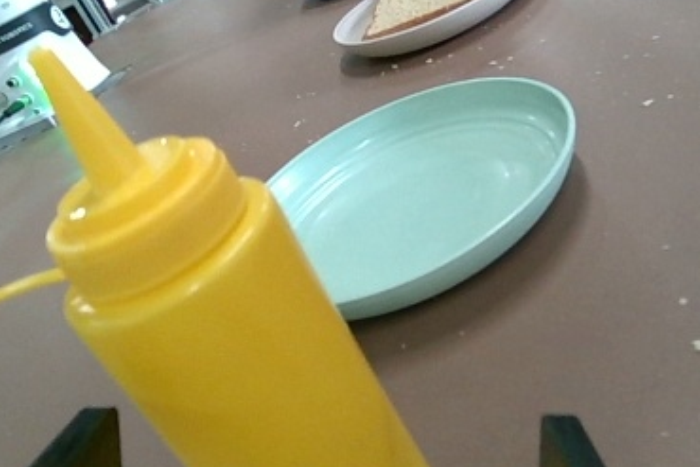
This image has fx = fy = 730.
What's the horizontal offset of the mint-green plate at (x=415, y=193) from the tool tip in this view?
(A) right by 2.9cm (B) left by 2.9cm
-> (A) right by 2.9cm
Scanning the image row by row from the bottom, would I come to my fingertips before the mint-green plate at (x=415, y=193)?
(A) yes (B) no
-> (A) yes
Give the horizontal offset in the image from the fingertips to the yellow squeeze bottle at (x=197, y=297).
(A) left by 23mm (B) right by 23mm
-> (A) left by 23mm
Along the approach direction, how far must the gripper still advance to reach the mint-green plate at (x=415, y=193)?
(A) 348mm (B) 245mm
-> (B) 245mm
